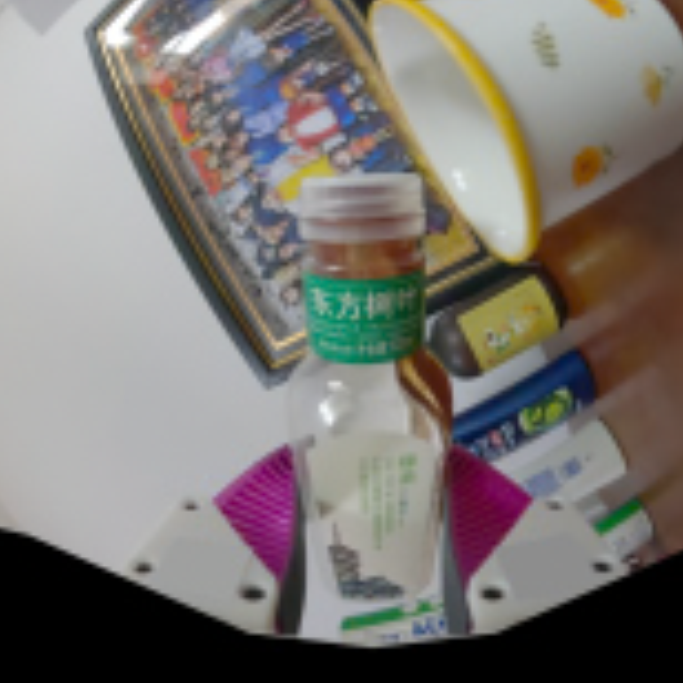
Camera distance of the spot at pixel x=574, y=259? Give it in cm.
25.3 centimetres
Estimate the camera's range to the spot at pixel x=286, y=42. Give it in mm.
319 millimetres
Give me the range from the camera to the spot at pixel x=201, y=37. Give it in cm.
32.9 centimetres
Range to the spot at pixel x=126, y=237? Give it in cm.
50.4 centimetres
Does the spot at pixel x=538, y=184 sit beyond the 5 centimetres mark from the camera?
yes
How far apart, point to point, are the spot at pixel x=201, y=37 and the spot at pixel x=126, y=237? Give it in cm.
30.8 centimetres
